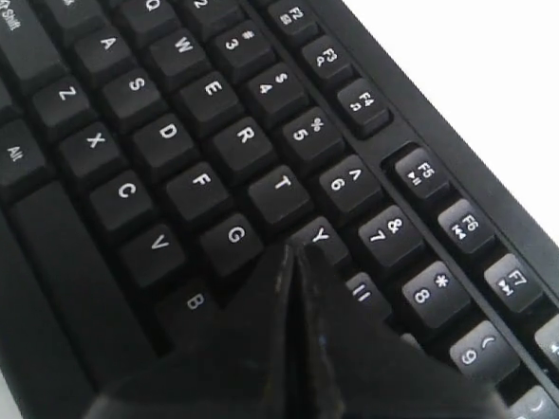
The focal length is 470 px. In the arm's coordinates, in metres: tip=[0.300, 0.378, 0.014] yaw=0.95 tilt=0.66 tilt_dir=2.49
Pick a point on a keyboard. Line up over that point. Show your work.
Keyboard: pixel (190, 116)
Spot straight below the gripper: (293, 304)
Offset right in the image ≈ -0.031 m
Offset up in the image ≈ 0.054 m
Image right, in the arm's axes = (cos(yaw), sin(yaw)) = (cos(0.95), sin(0.95)) = (0.582, 0.813)
Image up, in the arm's axes = (-sin(yaw), cos(yaw)) = (-0.813, 0.582)
Move = offset right × image right + offset up × image up = -0.031 × (0.582, 0.813) + 0.054 × (-0.813, 0.582) = (-0.062, 0.006) m
Goal = tip + move = (0.300, 0.378) + (-0.062, 0.006) = (0.238, 0.384) m
Length of the move = √((-0.062)² + 0.006²) = 0.062 m
Lined up already (within 0.02 m)? 0.062 ≥ 0.02, so no
